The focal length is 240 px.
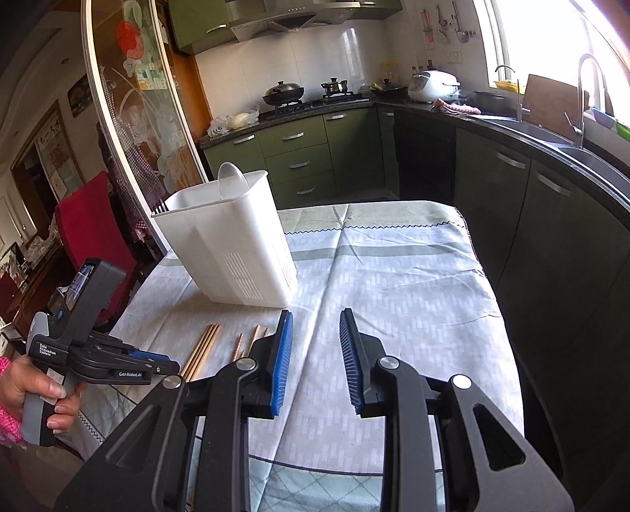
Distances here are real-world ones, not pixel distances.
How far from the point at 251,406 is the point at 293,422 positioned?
163 millimetres

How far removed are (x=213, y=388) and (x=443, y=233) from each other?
0.367 meters

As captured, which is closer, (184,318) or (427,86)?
(184,318)

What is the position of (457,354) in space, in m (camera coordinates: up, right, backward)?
(-0.095, 0.144, -0.198)

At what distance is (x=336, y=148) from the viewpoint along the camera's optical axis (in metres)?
1.600

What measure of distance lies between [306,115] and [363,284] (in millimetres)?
1509

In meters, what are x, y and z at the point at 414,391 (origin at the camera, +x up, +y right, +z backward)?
(-0.041, 0.032, -0.063)

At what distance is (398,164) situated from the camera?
1.439 metres

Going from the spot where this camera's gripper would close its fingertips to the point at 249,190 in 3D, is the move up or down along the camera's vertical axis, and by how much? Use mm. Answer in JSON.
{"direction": "up", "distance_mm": 97}

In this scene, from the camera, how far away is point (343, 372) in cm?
21.8

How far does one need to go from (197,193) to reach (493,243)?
0.966 meters

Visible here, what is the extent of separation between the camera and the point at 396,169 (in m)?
1.511

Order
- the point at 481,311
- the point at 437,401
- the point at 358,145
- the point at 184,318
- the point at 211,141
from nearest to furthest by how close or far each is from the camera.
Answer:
the point at 437,401 → the point at 481,311 → the point at 184,318 → the point at 211,141 → the point at 358,145

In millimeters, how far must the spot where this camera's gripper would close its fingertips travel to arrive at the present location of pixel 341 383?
116

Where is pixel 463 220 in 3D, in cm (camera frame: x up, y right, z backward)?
(6.7, 25.7, -35.4)

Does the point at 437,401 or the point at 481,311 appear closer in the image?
the point at 437,401

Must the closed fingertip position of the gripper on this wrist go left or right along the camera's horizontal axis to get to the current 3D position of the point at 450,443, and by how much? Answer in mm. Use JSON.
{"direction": "right", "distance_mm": 40}

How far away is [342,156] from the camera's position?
1.652 meters

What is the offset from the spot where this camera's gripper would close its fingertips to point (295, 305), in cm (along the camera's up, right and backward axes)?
(-2.0, -2.2, -16.7)

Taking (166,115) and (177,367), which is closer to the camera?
(177,367)

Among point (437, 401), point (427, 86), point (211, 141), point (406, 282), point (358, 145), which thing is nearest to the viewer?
point (437, 401)

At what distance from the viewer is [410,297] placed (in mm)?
266

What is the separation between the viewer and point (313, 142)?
155.6cm

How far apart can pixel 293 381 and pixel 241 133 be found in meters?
1.633

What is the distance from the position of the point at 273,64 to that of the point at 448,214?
6.694ft

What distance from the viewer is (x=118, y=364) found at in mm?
135

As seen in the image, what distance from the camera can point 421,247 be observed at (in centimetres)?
32.7
